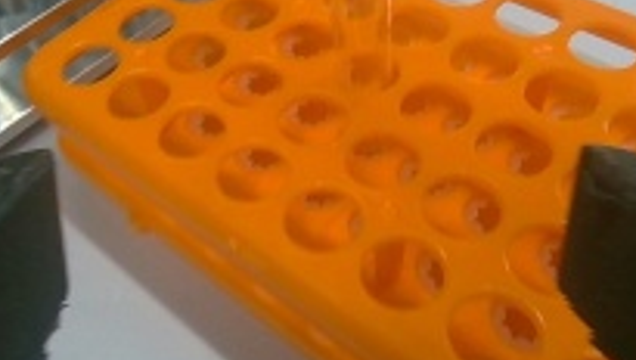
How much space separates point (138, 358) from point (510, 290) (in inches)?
4.17

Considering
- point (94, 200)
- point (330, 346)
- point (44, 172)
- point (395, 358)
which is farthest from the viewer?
point (94, 200)

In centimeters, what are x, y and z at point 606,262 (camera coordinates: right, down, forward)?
(3.7, 1.1, 8.9)

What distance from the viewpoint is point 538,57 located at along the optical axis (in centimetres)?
18.5

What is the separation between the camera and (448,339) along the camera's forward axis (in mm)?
137

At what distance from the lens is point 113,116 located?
0.183 meters

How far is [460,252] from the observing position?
0.149m

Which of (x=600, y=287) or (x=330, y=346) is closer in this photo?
(x=600, y=287)

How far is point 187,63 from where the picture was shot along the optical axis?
198 millimetres

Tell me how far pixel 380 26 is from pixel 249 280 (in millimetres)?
72

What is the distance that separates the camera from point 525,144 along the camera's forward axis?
6.70 inches

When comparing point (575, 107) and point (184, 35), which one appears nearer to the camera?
point (575, 107)

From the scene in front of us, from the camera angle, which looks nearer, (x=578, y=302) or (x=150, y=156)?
(x=578, y=302)

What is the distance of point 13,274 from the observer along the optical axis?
0.250 feet

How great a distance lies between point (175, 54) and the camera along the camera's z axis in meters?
0.199

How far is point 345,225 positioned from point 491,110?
5.0 cm

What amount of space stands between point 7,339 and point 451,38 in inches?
5.91

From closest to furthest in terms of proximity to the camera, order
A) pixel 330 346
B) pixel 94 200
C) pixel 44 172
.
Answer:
pixel 44 172
pixel 330 346
pixel 94 200

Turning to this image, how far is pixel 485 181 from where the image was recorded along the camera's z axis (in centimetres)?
16.0

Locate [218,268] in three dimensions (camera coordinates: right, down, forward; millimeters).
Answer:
(-27, 24, 182)

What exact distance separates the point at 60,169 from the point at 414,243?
14.1 centimetres

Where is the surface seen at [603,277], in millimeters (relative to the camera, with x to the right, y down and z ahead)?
(37, 13, 89)

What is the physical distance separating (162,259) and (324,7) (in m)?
0.092
